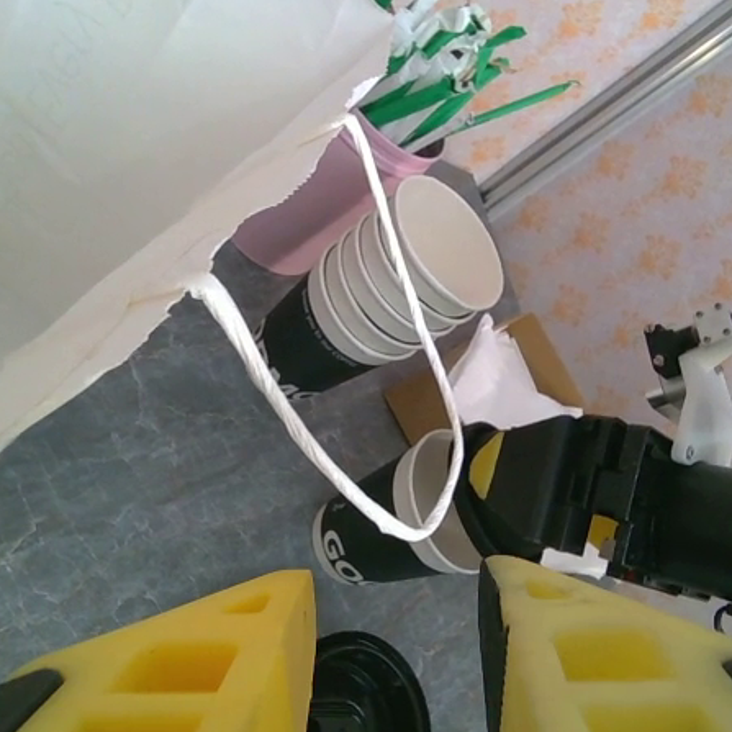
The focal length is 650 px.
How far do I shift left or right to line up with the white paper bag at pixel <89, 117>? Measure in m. left by 0.135 meters
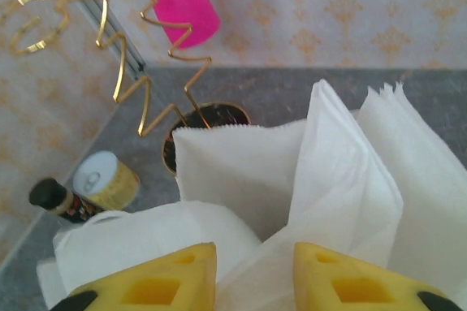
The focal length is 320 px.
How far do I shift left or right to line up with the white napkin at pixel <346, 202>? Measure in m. right by 0.030 meters
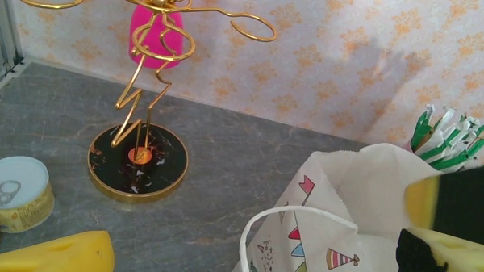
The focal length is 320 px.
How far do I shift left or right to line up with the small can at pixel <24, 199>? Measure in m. left by 0.270 meters
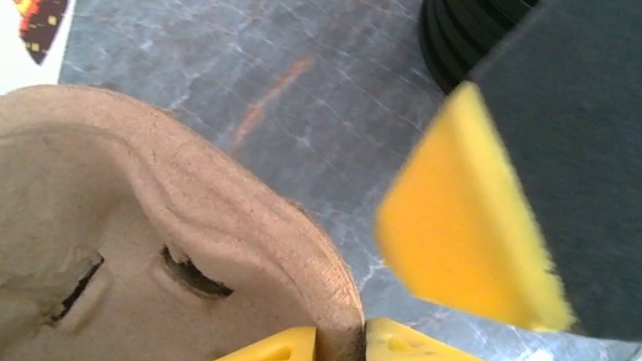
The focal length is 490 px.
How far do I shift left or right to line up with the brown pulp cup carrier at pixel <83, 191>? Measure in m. left by 0.058 meters
